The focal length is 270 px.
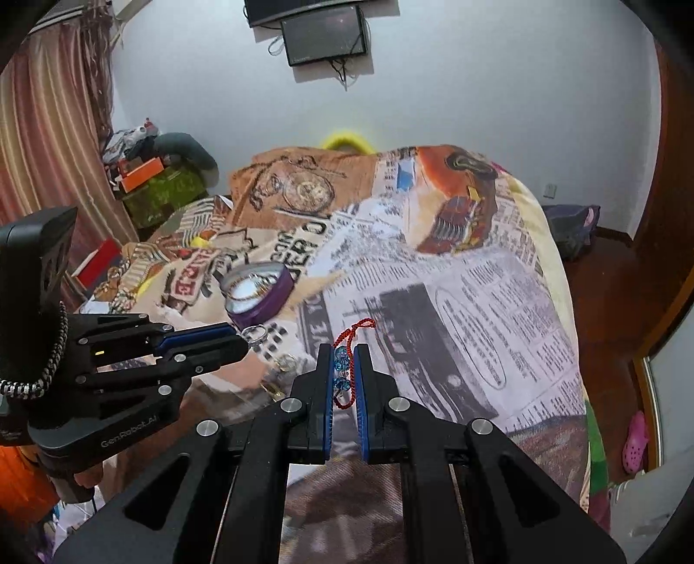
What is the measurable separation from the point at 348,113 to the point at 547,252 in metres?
1.21

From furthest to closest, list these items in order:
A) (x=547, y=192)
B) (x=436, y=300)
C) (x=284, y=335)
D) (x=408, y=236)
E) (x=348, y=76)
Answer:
(x=547, y=192)
(x=348, y=76)
(x=408, y=236)
(x=436, y=300)
(x=284, y=335)

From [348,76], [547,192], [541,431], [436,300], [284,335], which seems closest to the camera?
[541,431]

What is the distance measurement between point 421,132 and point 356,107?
361 millimetres

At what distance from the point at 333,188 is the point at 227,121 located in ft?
4.00

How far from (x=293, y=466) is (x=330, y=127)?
4.902 ft

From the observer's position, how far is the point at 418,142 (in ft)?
4.01

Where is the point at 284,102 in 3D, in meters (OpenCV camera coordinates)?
(-0.294, -1.017, 1.203)

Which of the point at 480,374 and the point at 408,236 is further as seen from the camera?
the point at 408,236

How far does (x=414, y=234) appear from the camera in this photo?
0.43 m

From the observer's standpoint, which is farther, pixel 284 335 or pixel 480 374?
pixel 284 335

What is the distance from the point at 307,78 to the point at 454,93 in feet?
2.48

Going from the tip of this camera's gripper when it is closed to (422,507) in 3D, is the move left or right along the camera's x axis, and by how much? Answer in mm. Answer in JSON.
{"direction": "right", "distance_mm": 17}

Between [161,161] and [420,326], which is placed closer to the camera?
[420,326]

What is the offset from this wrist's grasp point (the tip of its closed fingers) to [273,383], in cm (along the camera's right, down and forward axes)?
(-5.6, 4.7, 8.7)

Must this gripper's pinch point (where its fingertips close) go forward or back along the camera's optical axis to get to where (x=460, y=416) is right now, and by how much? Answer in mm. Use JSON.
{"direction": "forward", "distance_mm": 42}

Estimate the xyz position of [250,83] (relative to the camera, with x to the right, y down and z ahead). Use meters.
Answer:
(-0.494, -1.154, 1.132)

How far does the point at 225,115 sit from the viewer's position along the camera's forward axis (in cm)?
129.5

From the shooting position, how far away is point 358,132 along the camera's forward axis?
1.26 meters

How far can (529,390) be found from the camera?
17.7cm

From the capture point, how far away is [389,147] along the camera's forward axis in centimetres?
128.5

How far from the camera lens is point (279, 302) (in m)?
0.34

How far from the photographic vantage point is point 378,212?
466 mm

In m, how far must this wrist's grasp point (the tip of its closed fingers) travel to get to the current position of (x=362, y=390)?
0.04

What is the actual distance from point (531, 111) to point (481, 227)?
117.6 centimetres

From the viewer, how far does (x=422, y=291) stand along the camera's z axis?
0.943 feet

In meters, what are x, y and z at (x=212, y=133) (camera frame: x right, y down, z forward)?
(-0.815, -0.995, 1.396)
